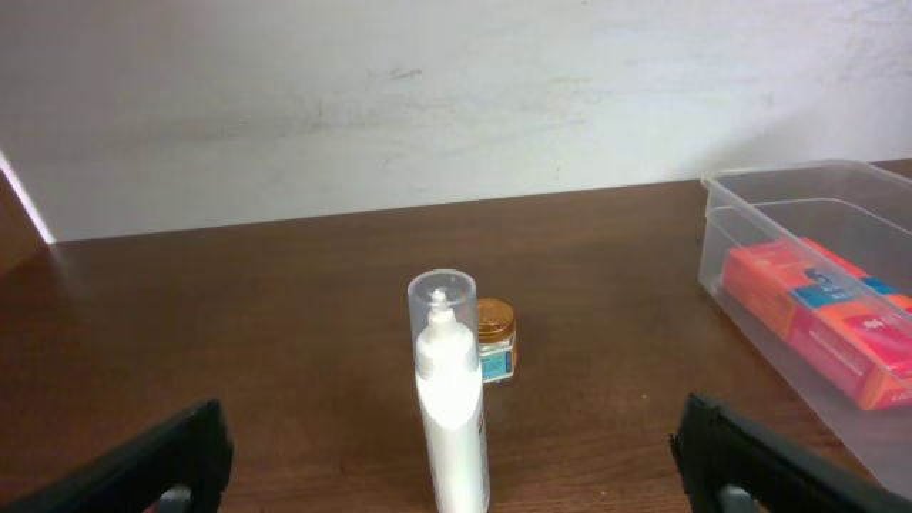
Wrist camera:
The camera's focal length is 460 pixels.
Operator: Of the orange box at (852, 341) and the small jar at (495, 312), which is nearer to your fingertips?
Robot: The small jar
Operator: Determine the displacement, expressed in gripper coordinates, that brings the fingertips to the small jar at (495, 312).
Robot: Right by 2.6 centimeters, down by 10.1 centimeters, forward by 19.8 centimeters
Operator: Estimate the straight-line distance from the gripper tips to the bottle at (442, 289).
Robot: Roughly 9.8 centimeters
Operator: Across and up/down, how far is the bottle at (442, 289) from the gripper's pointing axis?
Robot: Left by 0.5 centimeters, down by 2.4 centimeters
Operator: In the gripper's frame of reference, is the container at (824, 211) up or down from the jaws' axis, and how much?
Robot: Down by 6.7 centimeters
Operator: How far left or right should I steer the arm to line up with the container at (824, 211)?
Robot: Right by 32.0 centimeters
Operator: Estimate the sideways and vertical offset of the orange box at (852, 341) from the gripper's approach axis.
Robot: Right by 21.7 centimeters, down by 7.9 centimeters
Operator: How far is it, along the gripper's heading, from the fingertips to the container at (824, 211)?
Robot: Roughly 30.6 centimeters
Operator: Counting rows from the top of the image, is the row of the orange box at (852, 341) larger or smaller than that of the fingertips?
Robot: Smaller
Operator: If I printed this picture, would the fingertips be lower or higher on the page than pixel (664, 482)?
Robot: Higher
